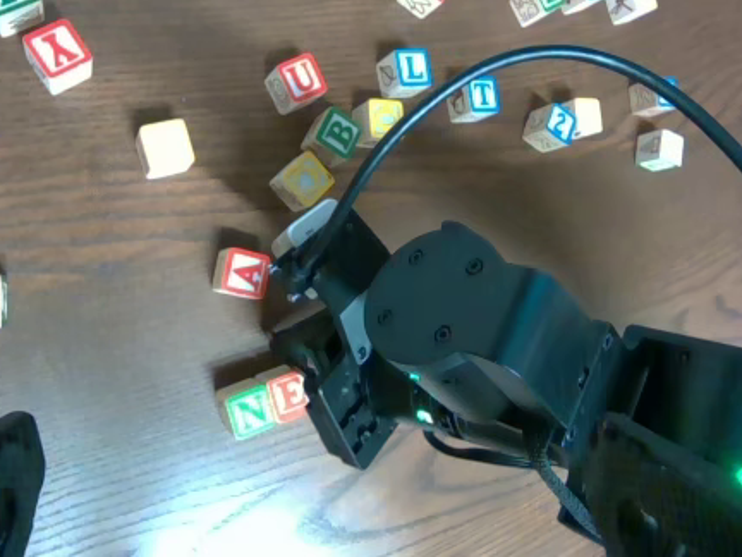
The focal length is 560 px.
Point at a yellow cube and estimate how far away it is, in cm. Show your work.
Position in the image: (301, 181)
Endpoints: (282, 200), (321, 166)
Size in pixels = sqrt((321 - 282)**2 + (200 - 166)**2) = 52 px
Actual size ~ 3.7 cm
Distance = focal length * actual size / size in pixels = 560 * 3.7 / 52 = 39.8 cm
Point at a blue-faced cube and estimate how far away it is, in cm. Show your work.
Position in the image: (478, 100)
Endpoints: (449, 109), (498, 93)
Size in pixels = sqrt((498 - 449)**2 + (109 - 93)**2) = 52 px
Actual size ~ 4.2 cm
Distance = focal length * actual size / size in pixels = 560 * 4.2 / 52 = 45.2 cm
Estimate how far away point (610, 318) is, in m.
0.543
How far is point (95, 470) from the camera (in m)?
0.361
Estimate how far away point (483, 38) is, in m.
0.509
